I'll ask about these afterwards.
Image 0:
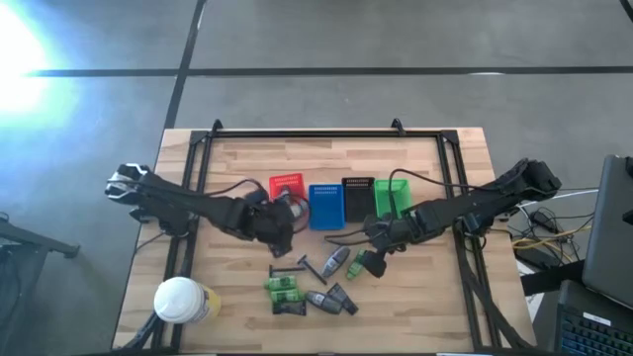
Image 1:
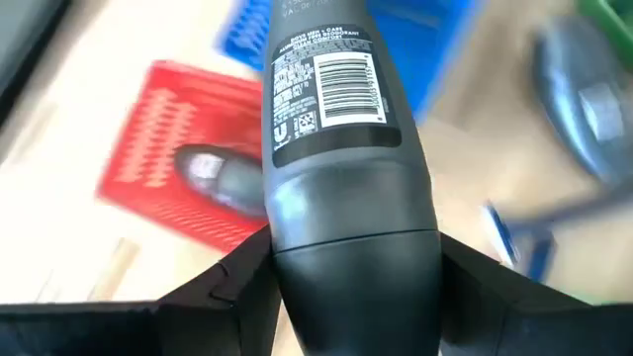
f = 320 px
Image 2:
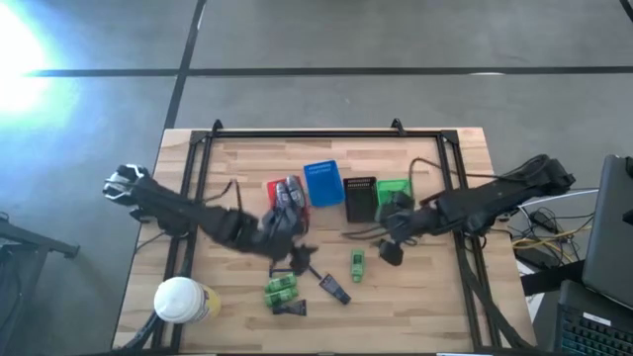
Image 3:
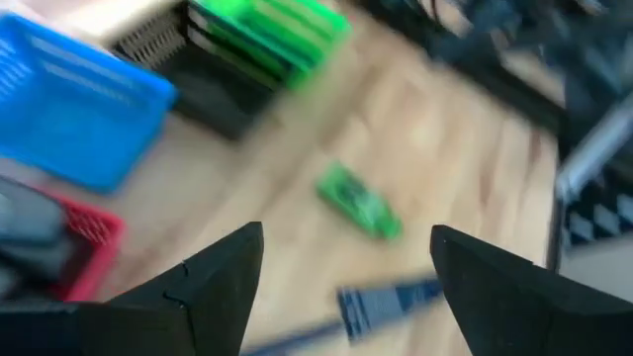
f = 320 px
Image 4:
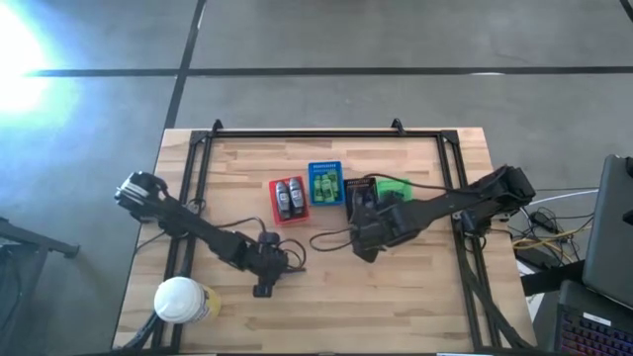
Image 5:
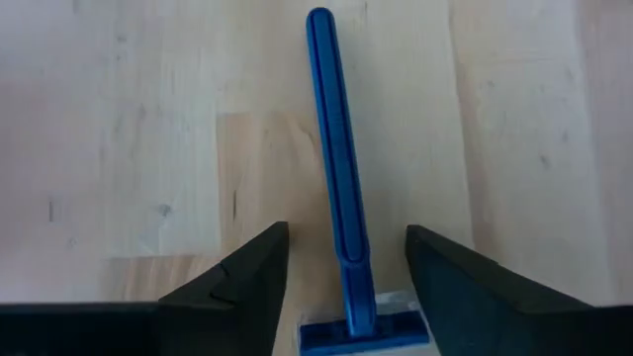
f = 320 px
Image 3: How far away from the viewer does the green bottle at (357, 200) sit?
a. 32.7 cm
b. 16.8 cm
a
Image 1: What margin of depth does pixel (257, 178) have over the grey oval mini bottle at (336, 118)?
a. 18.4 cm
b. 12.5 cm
b
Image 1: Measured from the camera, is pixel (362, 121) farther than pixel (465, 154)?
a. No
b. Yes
a
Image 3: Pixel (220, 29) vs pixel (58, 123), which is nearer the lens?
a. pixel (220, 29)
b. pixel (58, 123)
b
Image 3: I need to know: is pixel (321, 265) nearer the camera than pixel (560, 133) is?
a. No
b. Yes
b
